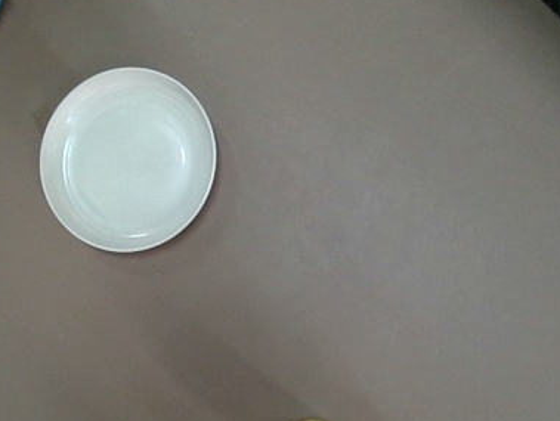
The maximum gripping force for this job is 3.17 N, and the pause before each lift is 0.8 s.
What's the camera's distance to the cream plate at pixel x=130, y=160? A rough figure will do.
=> 0.62 m
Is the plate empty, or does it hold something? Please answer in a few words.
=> It is empty.
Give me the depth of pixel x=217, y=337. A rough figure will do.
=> 0.60 m
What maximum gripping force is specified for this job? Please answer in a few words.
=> 3.17 N
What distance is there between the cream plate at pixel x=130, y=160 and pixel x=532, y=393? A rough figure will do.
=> 0.48 m
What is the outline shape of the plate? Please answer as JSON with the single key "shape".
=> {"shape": "round"}
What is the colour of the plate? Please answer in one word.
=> White
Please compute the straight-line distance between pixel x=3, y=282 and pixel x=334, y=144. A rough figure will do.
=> 0.41 m
